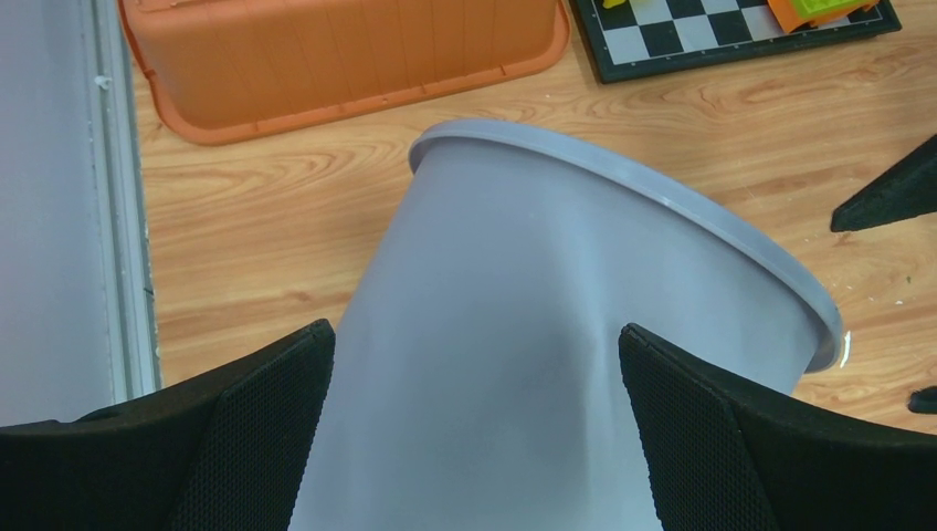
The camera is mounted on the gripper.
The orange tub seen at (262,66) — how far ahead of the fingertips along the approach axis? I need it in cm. roughly 27.0 cm
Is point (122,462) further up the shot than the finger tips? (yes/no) no
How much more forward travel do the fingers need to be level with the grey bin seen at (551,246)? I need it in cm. roughly 3.4 cm
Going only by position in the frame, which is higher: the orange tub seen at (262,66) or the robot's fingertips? the orange tub seen at (262,66)
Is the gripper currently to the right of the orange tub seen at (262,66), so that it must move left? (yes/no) yes
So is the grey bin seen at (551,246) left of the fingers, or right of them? right
